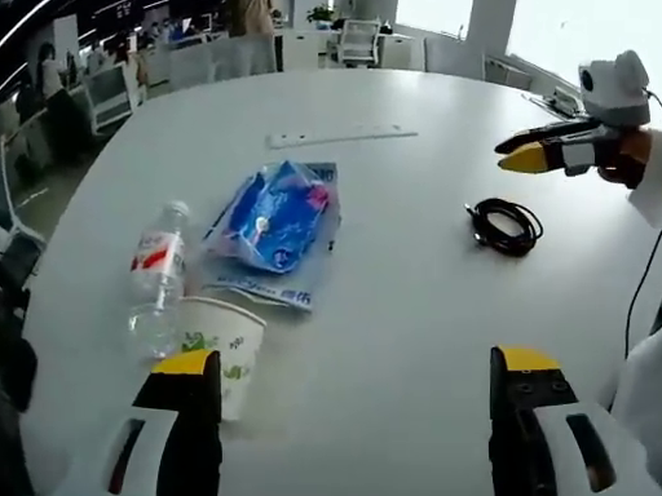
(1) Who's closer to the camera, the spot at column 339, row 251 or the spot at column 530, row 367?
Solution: When the spot at column 339, row 251 and the spot at column 530, row 367 are compared by distance to the camera, the closer is the spot at column 530, row 367.
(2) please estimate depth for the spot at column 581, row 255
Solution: In camera coordinates, the spot at column 581, row 255 has a depth of 28.9 cm.
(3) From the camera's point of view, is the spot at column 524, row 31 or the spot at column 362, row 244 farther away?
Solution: Of the spot at column 362, row 244 and the spot at column 524, row 31, the one farther from the camera is the spot at column 524, row 31.
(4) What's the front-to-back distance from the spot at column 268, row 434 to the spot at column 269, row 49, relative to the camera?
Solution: Measured from the camera, the spot at column 269, row 49 sits behind the spot at column 268, row 434 by 67.5 cm.
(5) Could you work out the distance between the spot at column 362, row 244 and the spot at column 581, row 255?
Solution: Measured in 3D, the distance from the spot at column 362, row 244 to the spot at column 581, row 255 is 34.7 cm.
